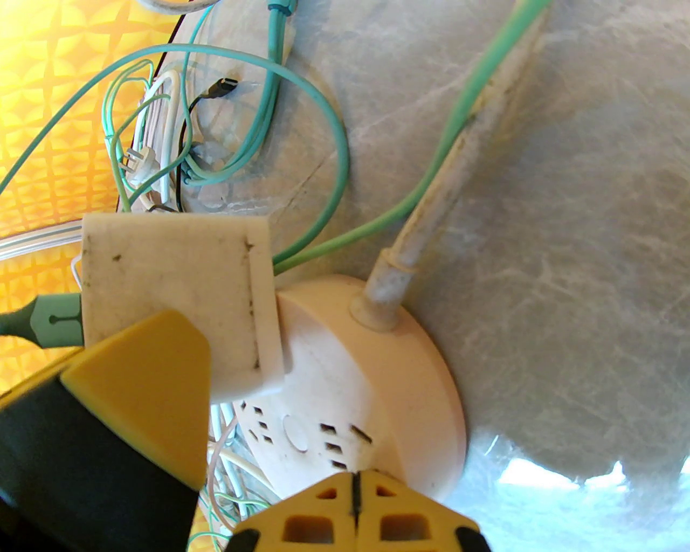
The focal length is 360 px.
Of the pair the round cream socket at x=377, y=372 and pixel x=579, y=195, the one farther out is the round cream socket at x=377, y=372.
Relative to the camera, pixel x=361, y=145 is deeper than pixel x=539, y=434 by 27 millimetres.
The round cream socket at x=377, y=372 and the plug at x=178, y=290 sit about 53 millimetres from each other.
Depth-wise, of pixel x=228, y=383 and pixel x=575, y=106, the nearer is pixel x=575, y=106.
The depth at the plug at x=178, y=290 is 82 millimetres.
The depth at pixel x=277, y=117 is 136 millimetres.
Pixel x=184, y=362 is at a depth of 75 millimetres.
The 3D distance between pixel x=575, y=106 and pixel x=277, y=117 comes to 117 millimetres.
